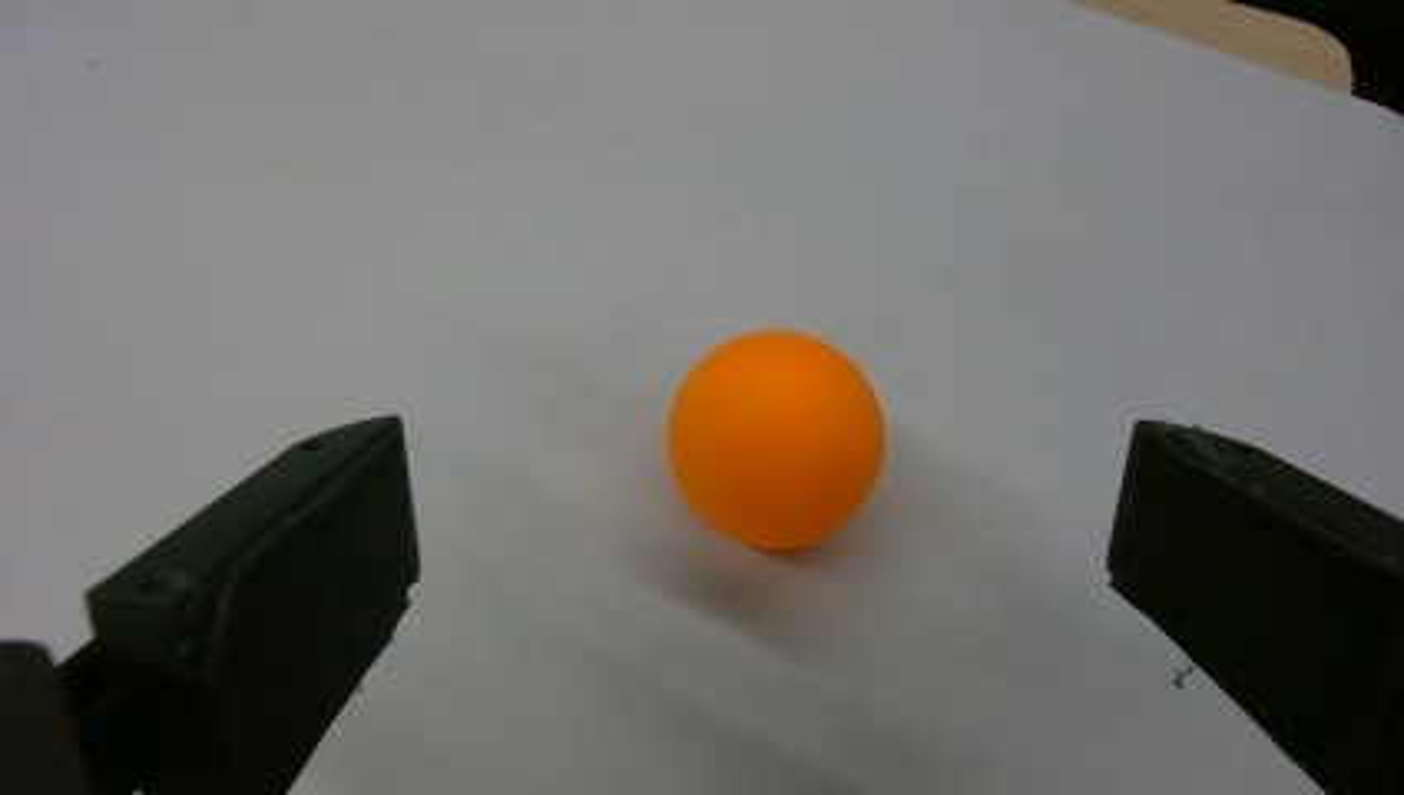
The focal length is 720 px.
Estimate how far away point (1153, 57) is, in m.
0.250
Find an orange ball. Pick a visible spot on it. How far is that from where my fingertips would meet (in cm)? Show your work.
Where the fingertips would meet: pixel (757, 452), depth ≈ 11.2 cm
Orange ball: pixel (776, 409), depth ≈ 11.7 cm
Ahead = object depth - fingertip depth = 11.7 - 11.2 = 0.5 cm
Right of the fingertips ≈ 0.3 cm
Down from the fingertips ≈ -0.7 cm
Total distance = sqrt(ahead^2 + right^2 + down^2) = sqrt(0.5^2 + 0.3^2 + (-0.7)^2) = 0.9 cm
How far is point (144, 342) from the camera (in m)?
0.168
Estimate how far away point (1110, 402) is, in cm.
16.9
